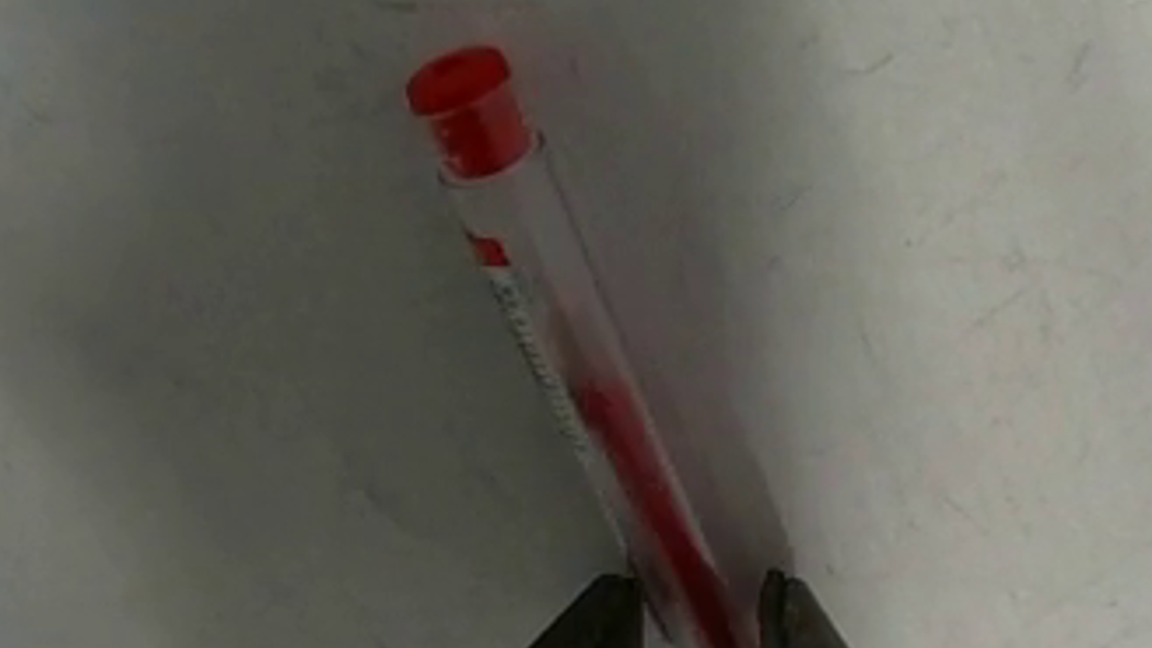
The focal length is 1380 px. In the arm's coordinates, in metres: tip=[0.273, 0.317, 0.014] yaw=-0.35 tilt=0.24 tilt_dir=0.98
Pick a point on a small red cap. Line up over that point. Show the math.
Small red cap: pixel (463, 92)
Going straight down, the gripper lands at: (699, 607)
Error right in the image ≈ -0.018 m
Error up in the image ≈ 0.061 m
Image right, in the arm's axes = (cos(yaw), sin(yaw)) = (cos(-0.35), sin(-0.35)) = (0.939, -0.343)
Image up, in the arm's axes = (-sin(yaw), cos(yaw)) = (0.343, 0.939)
Move = error right * image right + error up * image up = -0.018 * (0.939, -0.343) + 0.061 * (0.343, 0.939) = (0.004, 0.063) m
Goal = tip + move = (0.273, 0.317) + (0.004, 0.063) = (0.277, 0.380) m
Length of the move = sqrt(0.004^2 + 0.063^2) = 0.063 m
Lined up before moving (within 0.02 m)? 0.063 >= 0.02, so no
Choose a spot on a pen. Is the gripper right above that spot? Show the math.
Pen: pixel (495, 162)
Going straight down, the gripper lands at: (699, 607)
Error right in the image ≈ -0.016 m
Error up in the image ≈ 0.055 m
Image right, in the arm's axes = (cos(yaw), sin(yaw)) = (cos(-0.35), sin(-0.35)) = (0.939, -0.343)
Image up, in the arm's axes = (-sin(yaw), cos(yaw)) = (0.343, 0.939)
Move = error right * image right + error up * image up = -0.016 * (0.939, -0.343) + 0.055 * (0.343, 0.939) = (0.004, 0.057) m
Goal = tip + move = (0.273, 0.317) + (0.004, 0.057) = (0.277, 0.374) m
Length of the move = sqrt(0.004^2 + 0.057^2) = 0.057 m
Lined up (within 0.02 m)? 0.057 >= 0.02, so no
